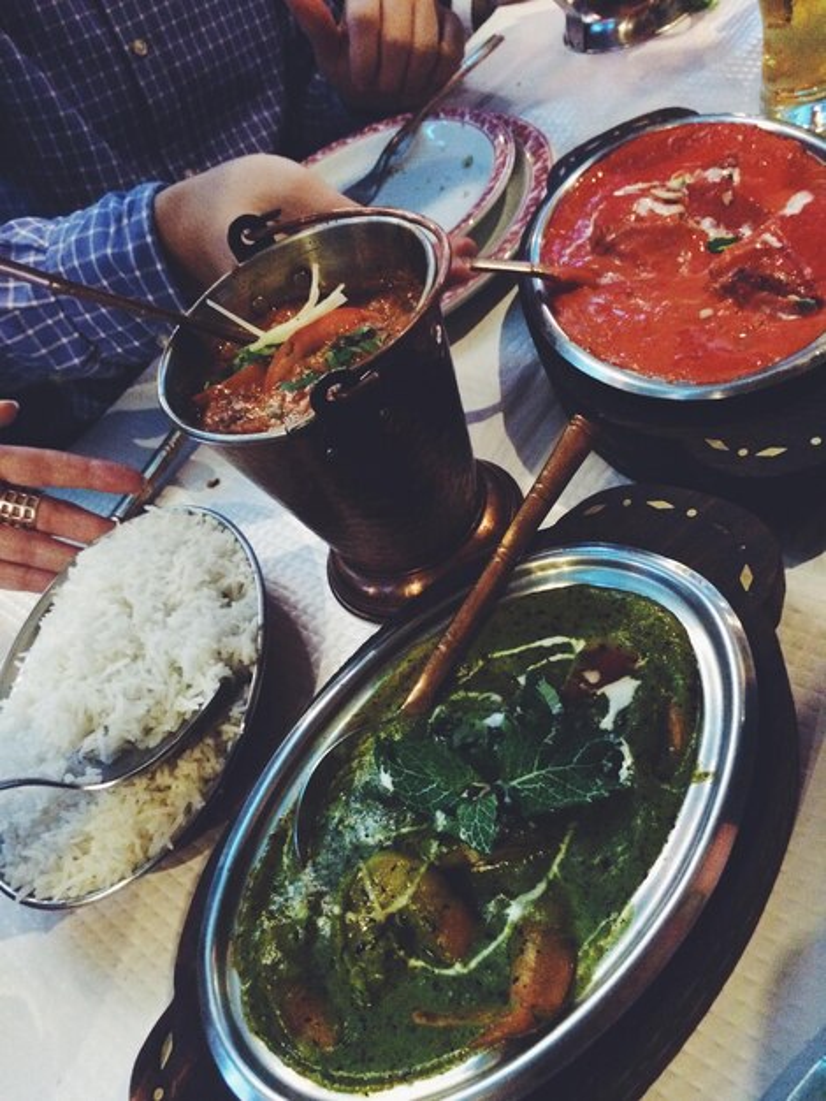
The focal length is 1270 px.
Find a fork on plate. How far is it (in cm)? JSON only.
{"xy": [412, 127], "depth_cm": 72.2}
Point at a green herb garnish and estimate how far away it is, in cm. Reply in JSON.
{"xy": [503, 760], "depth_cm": 39.4}
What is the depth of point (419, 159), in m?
0.72
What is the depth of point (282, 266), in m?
0.49
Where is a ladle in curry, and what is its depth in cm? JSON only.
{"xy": [464, 614], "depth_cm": 44.6}
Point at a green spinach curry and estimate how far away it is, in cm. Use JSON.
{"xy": [475, 843], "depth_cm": 38.3}
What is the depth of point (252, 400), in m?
0.47
